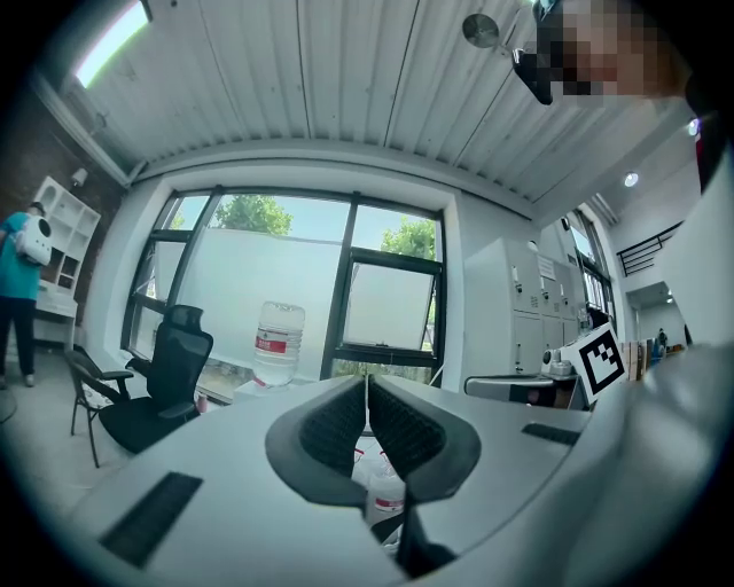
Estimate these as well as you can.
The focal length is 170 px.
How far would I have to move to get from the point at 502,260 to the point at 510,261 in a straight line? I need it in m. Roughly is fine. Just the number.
0.05

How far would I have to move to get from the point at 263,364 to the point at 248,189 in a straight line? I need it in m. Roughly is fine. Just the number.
2.06

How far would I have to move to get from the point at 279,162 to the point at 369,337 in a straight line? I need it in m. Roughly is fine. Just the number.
2.00

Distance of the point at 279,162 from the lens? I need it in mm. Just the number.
1424

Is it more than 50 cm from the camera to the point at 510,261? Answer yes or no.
yes

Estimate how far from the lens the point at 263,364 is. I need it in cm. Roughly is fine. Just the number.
77

